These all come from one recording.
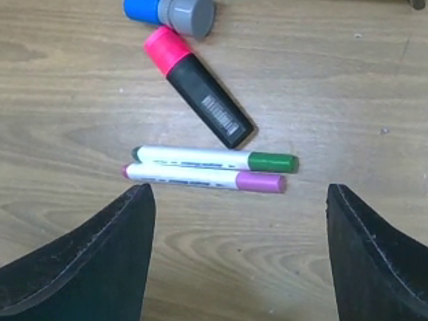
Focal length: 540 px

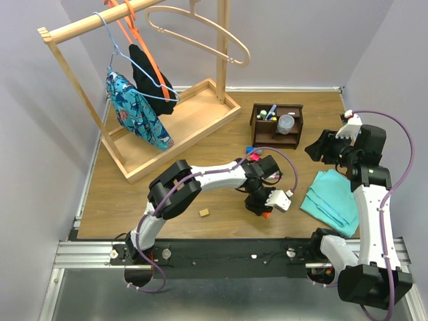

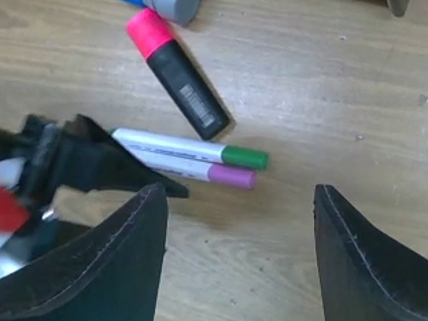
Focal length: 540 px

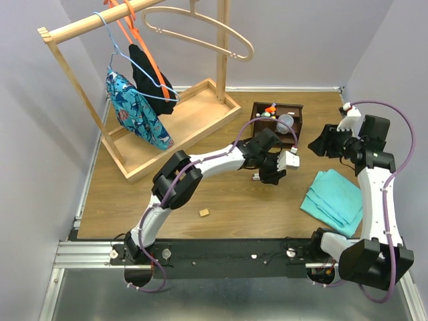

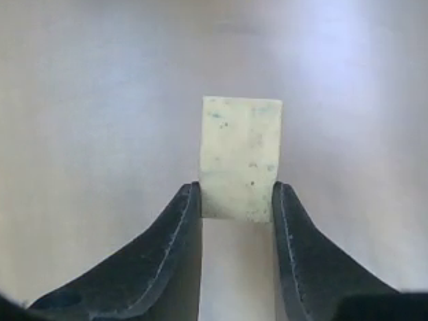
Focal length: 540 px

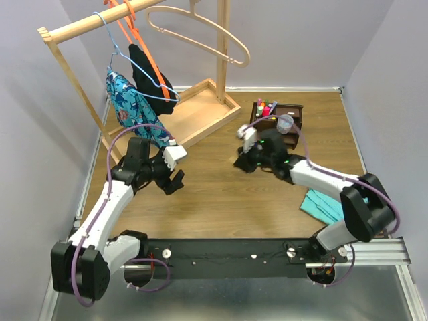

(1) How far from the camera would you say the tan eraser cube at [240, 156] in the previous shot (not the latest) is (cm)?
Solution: 14.9 centimeters
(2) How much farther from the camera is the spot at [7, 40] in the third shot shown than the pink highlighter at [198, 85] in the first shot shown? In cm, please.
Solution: 7.3 centimeters
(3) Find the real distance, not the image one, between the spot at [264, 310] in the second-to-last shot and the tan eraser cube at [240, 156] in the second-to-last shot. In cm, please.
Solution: 9.2 centimeters
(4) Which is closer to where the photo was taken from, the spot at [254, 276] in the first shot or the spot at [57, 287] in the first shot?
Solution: the spot at [57, 287] in the first shot
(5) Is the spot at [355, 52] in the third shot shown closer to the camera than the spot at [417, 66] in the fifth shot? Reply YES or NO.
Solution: NO
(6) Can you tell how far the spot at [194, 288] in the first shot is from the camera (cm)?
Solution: 39.0 centimeters
